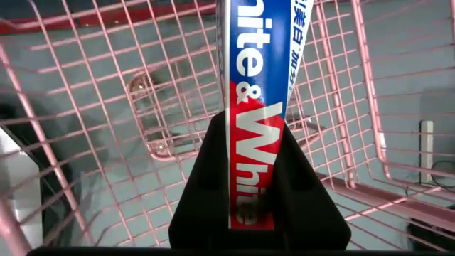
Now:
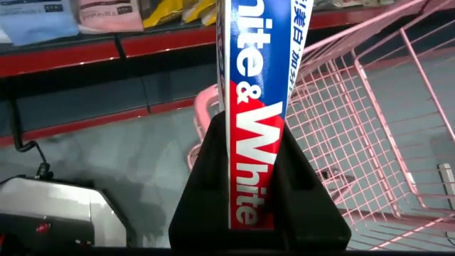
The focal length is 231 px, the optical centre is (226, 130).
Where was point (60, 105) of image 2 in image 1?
out of view
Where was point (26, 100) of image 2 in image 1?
out of view
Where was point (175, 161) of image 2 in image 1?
[117, 90]
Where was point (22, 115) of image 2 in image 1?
out of view
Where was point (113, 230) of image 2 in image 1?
[16, 166]
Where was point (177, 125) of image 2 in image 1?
[119, 45]
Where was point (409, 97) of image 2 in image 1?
[414, 38]
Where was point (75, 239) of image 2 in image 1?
out of view
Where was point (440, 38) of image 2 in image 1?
out of view
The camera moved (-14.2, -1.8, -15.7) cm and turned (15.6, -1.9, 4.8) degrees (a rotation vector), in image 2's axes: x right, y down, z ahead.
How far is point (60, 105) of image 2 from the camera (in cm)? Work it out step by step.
Match in image 1: out of view, so can't triangulate
Depth by eye ≈ 84.0 cm
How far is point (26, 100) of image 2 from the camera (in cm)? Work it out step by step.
Match in image 1: out of view, so can't triangulate
Depth by eye ≈ 81.8 cm
